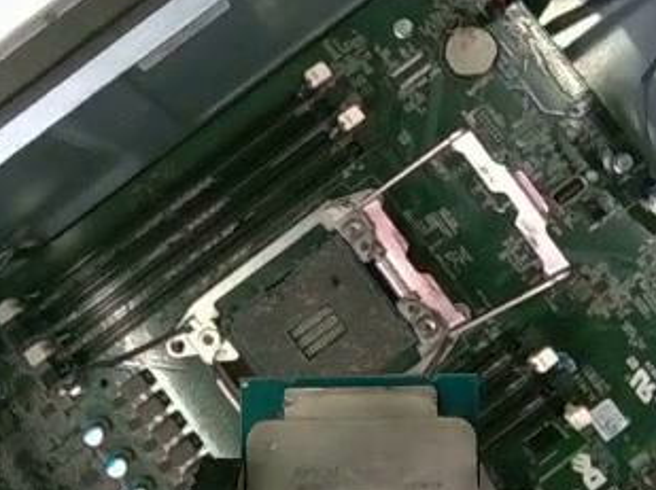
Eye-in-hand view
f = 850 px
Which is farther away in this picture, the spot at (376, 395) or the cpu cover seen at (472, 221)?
It's the cpu cover seen at (472, 221).

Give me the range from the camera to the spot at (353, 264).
The camera is 0.327 m from the spot at (353, 264).

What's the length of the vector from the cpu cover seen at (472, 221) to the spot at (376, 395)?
roughly 0.177 m

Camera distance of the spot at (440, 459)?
I'd say 0.159 m.

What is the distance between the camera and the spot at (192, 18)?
0.183 m.

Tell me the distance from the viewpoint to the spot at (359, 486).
Looks like 0.158 m.

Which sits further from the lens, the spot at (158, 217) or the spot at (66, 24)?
The spot at (158, 217), it's more distant.

